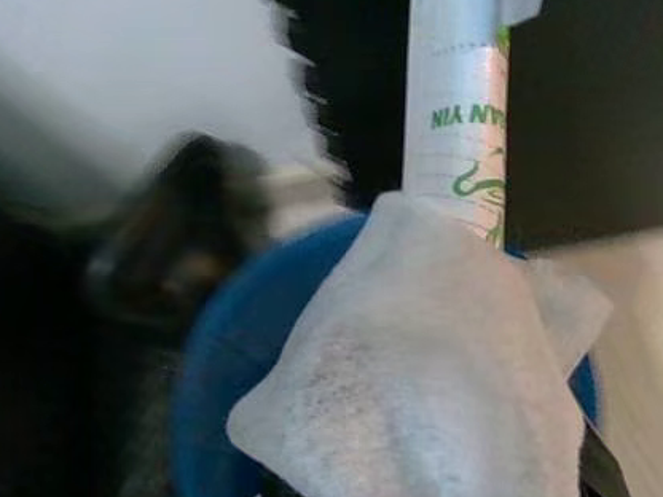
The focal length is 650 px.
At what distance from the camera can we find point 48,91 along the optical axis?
2.149 ft

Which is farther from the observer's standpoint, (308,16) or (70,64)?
(70,64)

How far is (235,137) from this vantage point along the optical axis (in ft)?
2.407

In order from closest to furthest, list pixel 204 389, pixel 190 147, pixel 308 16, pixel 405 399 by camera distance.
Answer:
pixel 405 399 < pixel 308 16 < pixel 204 389 < pixel 190 147

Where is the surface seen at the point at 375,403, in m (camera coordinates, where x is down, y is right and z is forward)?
(0.016, 0.004, 0.065)

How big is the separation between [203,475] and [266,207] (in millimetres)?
420

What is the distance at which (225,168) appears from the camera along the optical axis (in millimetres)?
712

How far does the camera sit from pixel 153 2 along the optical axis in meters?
0.547

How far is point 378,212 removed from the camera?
9.3 cm

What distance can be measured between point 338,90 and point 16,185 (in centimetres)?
54.1

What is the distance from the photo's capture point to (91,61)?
613mm

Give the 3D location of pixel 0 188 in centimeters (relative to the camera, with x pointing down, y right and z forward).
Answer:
(-7.6, -41.6, 82.6)

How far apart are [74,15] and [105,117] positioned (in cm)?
15.1

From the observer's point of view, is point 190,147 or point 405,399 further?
point 190,147

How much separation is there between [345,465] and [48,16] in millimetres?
595

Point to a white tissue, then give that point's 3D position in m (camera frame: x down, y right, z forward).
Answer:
(407, 424), at (0.018, 0.008, 0.066)

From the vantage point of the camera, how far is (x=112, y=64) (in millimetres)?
618

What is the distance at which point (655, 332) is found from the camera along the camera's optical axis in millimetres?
695
